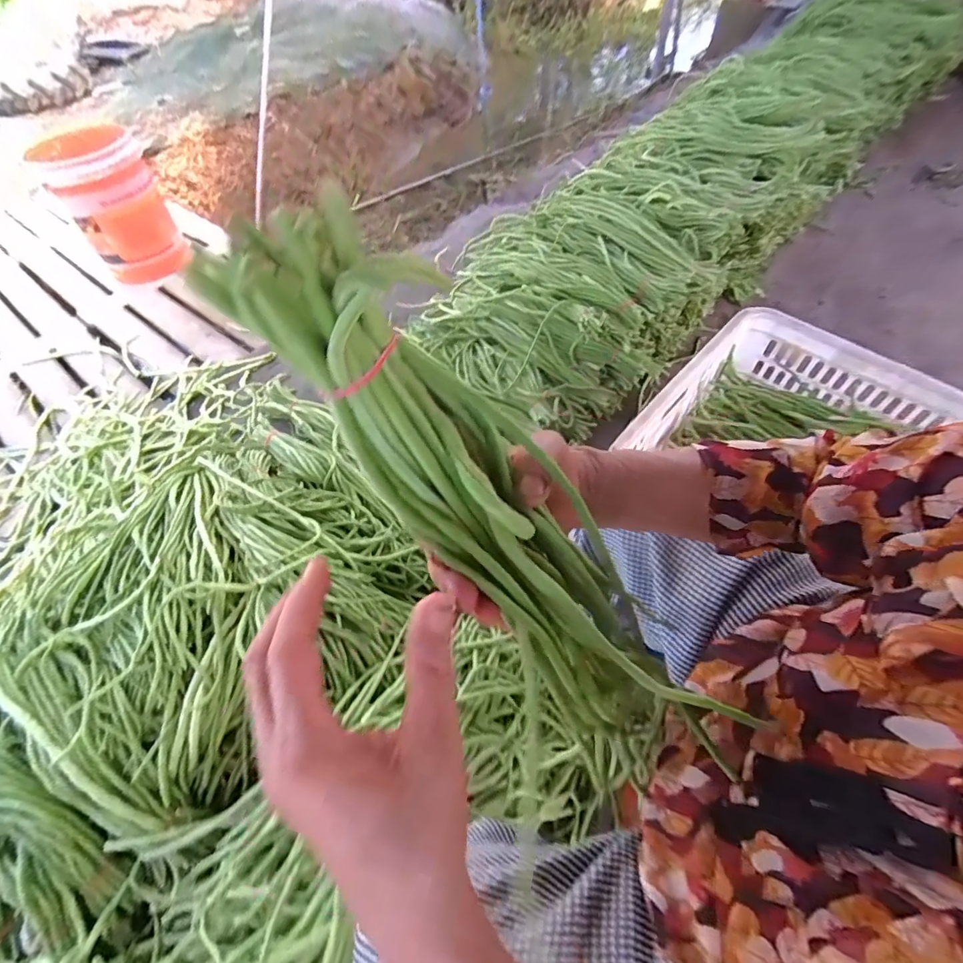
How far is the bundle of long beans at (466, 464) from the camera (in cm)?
22.7
